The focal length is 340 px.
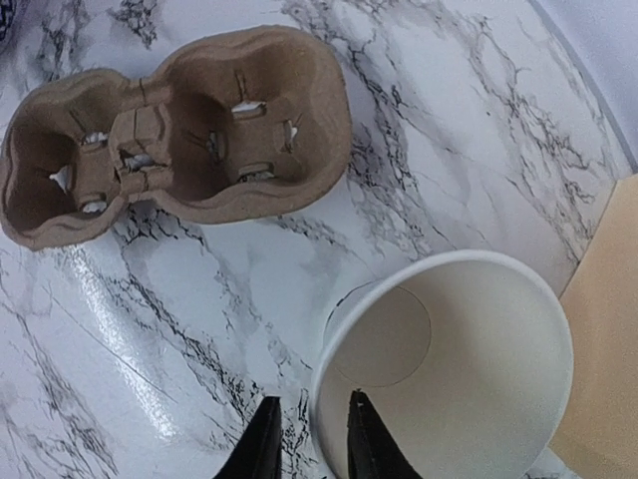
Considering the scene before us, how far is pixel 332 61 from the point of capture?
161 millimetres

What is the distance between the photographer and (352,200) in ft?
0.655

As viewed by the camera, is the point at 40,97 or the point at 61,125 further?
the point at 61,125

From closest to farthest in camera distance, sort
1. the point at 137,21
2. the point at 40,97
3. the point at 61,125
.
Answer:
1. the point at 40,97
2. the point at 61,125
3. the point at 137,21

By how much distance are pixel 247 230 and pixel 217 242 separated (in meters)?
0.019

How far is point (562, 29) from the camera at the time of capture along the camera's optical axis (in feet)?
0.733

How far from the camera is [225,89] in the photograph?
0.607ft

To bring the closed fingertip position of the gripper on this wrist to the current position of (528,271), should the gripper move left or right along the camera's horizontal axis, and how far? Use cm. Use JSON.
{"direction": "right", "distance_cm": 6.2}

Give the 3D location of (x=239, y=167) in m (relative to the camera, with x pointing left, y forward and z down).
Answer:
(0.042, 0.197, -0.041)

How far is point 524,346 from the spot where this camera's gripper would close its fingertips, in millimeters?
75

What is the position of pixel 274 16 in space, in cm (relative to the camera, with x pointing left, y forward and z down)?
(2.6, 21.0, -15.7)

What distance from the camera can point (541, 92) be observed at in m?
0.214

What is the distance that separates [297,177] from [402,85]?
0.316ft

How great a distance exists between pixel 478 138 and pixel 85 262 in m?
0.273

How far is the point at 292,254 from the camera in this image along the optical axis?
0.196 metres

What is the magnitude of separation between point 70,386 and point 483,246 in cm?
29.3

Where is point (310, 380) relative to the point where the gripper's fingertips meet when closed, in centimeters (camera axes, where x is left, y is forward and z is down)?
(0.1, 9.6, 3.2)

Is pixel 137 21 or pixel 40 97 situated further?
pixel 137 21

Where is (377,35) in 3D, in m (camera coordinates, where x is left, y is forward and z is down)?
(-0.047, 0.211, -0.142)

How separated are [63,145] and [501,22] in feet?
1.153

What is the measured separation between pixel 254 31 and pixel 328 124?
68 mm

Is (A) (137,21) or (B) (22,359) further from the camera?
(A) (137,21)

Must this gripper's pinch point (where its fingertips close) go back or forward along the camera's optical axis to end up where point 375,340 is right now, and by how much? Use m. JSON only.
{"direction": "forward", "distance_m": 0.093}

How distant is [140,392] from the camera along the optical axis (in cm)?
18.4

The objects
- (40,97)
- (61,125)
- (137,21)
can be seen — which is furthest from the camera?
(137,21)

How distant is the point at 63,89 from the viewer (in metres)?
0.156

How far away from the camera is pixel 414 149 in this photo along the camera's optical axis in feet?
0.670
